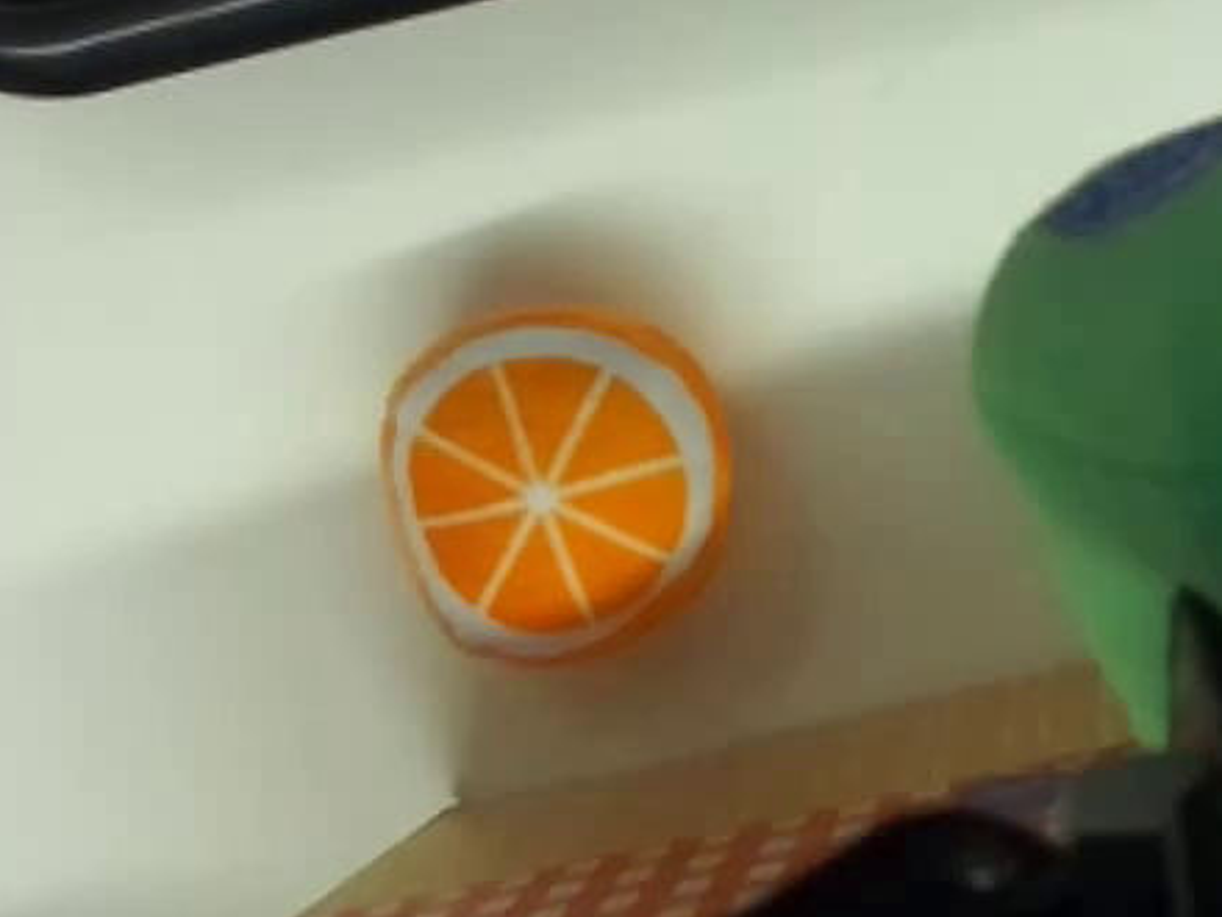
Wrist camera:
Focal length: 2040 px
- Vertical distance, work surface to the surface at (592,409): 36 mm.
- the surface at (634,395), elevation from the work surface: 33 mm.
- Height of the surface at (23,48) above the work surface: 25 mm.
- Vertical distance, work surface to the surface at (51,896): 0 mm.
